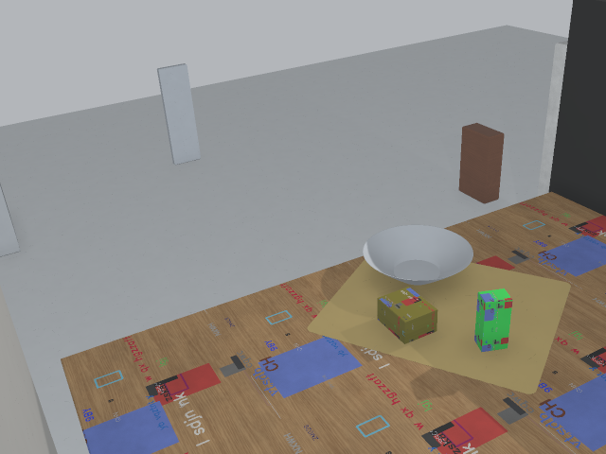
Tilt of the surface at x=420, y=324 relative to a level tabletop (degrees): 90
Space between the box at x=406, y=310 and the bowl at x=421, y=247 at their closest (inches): 0.4
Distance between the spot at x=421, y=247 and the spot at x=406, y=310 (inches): 8.5
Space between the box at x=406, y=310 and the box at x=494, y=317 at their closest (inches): 2.1
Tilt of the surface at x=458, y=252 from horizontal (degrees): 40
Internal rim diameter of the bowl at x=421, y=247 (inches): 6.9
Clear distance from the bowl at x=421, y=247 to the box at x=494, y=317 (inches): 3.9
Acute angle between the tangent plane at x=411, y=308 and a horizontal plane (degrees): 0
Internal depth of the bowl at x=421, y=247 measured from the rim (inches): 1.6
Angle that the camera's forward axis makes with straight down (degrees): 62
